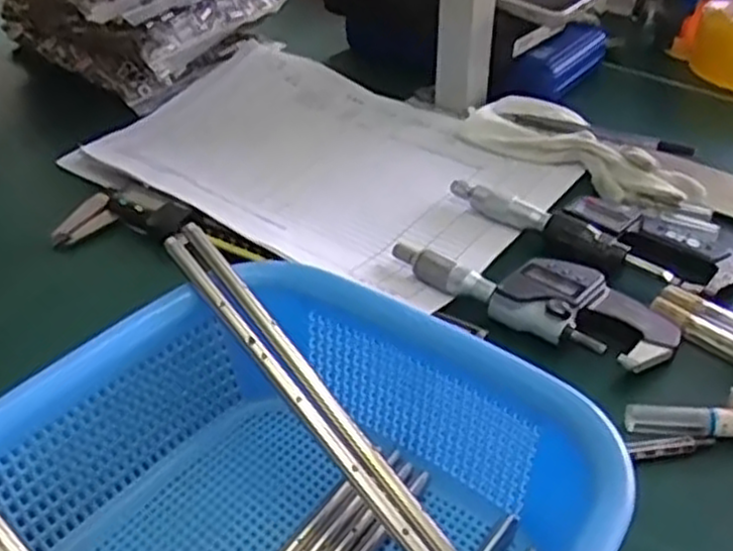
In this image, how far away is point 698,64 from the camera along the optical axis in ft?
2.239

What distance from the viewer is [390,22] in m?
0.655

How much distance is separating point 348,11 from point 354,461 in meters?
0.480

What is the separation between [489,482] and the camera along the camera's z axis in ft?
1.088

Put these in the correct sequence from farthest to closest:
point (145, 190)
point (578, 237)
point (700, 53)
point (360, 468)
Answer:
point (700, 53) → point (145, 190) → point (578, 237) → point (360, 468)

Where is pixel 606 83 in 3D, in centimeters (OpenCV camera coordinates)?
(20.5, -16.4, 66.8)

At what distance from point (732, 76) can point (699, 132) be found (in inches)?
2.95

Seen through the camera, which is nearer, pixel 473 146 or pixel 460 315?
pixel 460 315

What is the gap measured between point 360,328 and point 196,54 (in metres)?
0.366

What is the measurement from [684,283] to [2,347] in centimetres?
64.0

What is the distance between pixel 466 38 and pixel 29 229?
0.471 m

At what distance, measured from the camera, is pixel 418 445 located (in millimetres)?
349

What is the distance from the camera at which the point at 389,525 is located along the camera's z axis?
29.5 cm

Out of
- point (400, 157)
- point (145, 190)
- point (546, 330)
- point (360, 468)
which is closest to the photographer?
point (360, 468)

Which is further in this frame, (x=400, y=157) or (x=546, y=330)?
(x=400, y=157)

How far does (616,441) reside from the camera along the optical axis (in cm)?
27.2

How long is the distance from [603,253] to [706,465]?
14.8 centimetres

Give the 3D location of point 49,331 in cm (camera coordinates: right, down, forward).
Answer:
(-31.9, 5.7, 79.6)

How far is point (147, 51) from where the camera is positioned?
602 millimetres

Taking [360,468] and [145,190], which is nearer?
[360,468]

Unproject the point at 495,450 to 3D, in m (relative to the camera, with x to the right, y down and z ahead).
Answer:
(0.053, 0.072, 0.322)

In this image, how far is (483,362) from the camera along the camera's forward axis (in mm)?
307

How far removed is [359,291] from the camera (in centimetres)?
33.7
